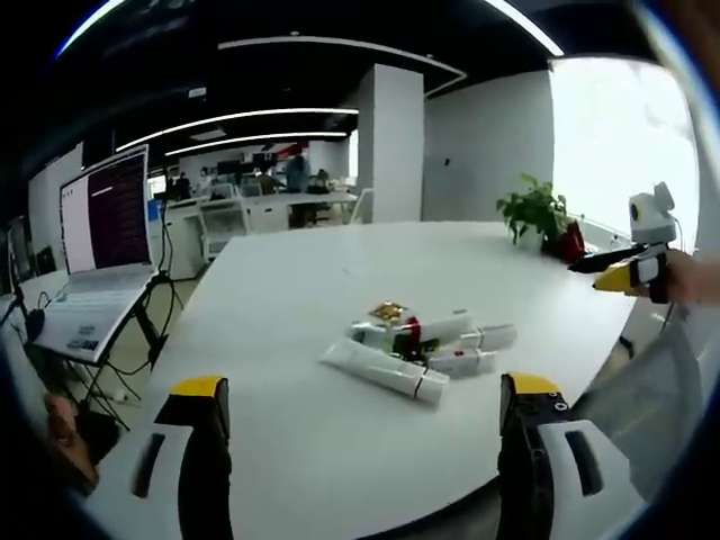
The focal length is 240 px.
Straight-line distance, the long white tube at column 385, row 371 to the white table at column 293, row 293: 0.33 meters.
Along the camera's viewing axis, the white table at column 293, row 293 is 0.56 meters out.
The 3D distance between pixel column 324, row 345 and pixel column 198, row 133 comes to 6.19 meters.
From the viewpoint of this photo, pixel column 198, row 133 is 3.90 meters away.
